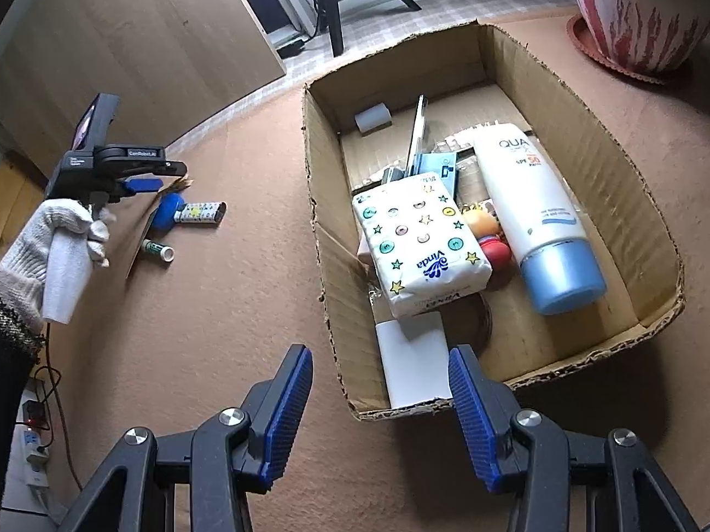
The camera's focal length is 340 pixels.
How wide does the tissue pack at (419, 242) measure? Approx. 54 mm
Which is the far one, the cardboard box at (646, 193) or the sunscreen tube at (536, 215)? The sunscreen tube
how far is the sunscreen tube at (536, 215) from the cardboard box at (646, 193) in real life Approx. 65 mm
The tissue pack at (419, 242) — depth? Approx. 173 mm
